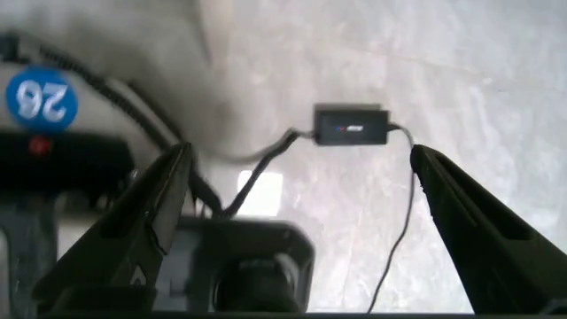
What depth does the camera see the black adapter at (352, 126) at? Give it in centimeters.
Somewhere near 75.4 cm.
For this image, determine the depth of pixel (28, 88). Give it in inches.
17.3 in, roughly.
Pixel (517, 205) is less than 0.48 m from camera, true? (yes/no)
no
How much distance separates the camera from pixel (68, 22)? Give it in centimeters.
Its depth is about 63.5 cm.
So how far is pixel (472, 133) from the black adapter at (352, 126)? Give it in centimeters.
About 41.2 cm.
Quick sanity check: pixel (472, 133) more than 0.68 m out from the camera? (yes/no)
yes
